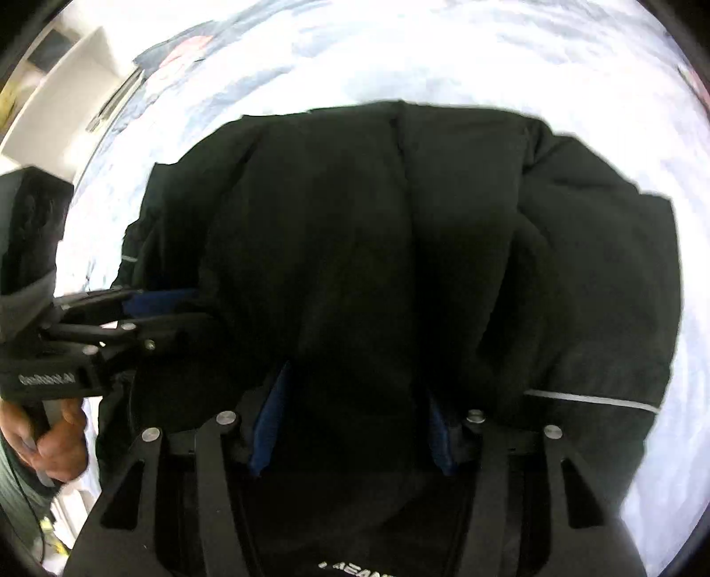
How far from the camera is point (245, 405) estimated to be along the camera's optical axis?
0.271 feet

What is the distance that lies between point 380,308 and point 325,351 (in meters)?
0.03

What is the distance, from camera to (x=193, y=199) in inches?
5.55

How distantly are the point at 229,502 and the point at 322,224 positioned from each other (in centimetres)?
10.3

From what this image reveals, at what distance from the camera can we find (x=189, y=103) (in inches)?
14.53

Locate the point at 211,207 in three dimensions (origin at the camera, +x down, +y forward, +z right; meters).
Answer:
(-0.051, 0.140, -0.083)

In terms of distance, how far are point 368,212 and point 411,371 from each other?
0.213 ft

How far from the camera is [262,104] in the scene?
282 millimetres

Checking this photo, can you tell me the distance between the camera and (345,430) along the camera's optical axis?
0.329 feet

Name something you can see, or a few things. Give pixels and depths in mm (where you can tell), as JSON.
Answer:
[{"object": "blanket", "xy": [488, 58]}, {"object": "jacket", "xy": [355, 231], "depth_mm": 107}]

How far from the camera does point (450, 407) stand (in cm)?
8.2

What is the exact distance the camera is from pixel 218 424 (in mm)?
71

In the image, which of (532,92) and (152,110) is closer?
(532,92)

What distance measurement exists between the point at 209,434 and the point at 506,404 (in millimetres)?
107

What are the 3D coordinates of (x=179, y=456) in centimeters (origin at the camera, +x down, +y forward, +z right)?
(4.9, 5.9, -5.2)

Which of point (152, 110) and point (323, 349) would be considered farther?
point (152, 110)

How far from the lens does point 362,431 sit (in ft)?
0.33

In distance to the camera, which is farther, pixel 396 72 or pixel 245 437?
pixel 396 72
